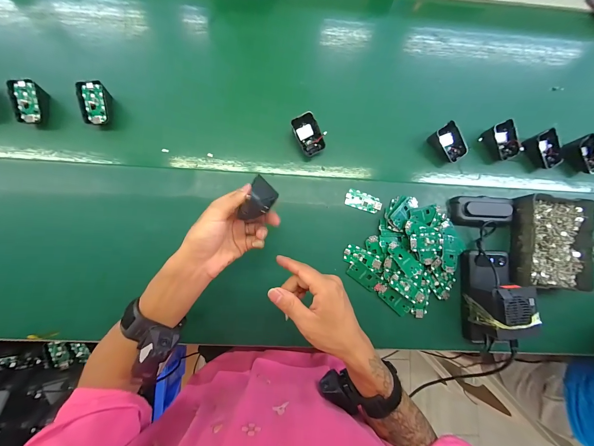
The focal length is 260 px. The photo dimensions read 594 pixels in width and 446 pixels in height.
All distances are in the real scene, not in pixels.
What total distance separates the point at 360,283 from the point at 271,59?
56.1 cm

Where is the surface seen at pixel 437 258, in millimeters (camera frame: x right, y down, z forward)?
(243, 62, 445)

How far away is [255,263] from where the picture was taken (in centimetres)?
51.1

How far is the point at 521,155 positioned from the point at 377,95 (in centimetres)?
31.1

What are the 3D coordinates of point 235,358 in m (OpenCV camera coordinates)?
(-0.117, 0.259, 0.493)

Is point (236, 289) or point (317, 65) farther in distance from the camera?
point (317, 65)

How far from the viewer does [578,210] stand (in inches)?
18.03

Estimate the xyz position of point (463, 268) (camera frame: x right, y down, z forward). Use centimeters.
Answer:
(29.5, 8.1, 45.8)

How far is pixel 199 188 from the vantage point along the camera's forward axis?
18.06 inches

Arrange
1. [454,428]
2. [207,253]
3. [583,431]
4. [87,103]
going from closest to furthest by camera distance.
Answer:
[207,253] < [87,103] < [583,431] < [454,428]

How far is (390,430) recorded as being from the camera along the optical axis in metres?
0.33

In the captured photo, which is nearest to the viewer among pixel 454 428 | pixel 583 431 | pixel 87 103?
pixel 87 103

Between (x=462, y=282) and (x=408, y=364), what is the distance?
87.5cm

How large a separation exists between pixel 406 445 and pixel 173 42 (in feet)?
2.70

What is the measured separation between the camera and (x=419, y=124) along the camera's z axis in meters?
0.55

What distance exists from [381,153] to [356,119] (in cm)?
10.3

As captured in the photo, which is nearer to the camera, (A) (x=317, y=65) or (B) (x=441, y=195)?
(B) (x=441, y=195)

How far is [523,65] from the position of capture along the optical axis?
52.9cm

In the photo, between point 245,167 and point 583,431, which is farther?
point 583,431

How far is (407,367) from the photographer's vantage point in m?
1.14

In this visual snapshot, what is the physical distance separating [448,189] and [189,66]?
24.24 inches

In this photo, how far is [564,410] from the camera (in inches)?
21.76

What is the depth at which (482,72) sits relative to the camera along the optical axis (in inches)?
20.56
